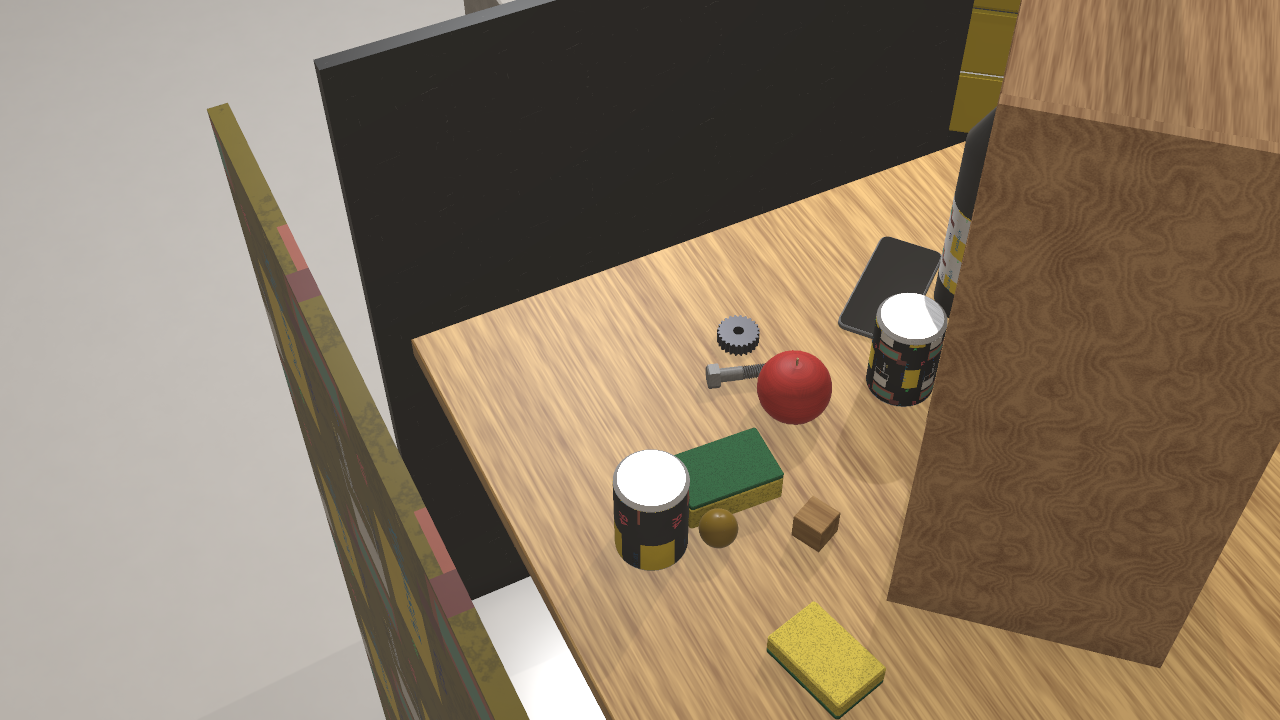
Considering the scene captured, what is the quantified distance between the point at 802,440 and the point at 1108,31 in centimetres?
65.0

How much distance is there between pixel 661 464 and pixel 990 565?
0.320m

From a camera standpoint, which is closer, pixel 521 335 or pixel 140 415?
pixel 521 335

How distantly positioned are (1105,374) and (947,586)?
1.121ft

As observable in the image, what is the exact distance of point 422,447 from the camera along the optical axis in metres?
2.052

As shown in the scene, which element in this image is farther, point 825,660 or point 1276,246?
point 825,660

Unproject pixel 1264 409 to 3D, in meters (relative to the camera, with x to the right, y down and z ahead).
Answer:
(0.470, 0.037, 1.104)

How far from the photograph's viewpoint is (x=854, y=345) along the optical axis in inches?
65.27

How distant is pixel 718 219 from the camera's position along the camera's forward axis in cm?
200.3

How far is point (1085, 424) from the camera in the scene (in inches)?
46.17

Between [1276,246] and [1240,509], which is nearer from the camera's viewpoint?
[1276,246]

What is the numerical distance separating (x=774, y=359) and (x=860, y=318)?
0.544ft

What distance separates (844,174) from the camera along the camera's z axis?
2060 millimetres

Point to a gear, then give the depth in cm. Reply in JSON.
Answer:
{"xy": [738, 335], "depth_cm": 164.8}

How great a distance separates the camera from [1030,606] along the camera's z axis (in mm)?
1376

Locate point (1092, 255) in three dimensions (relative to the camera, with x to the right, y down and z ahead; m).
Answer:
(0.321, -0.074, 1.043)

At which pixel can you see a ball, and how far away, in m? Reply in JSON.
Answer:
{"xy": [718, 528], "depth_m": 1.453}

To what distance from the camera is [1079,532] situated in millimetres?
1275

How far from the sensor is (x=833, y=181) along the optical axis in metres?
2.060
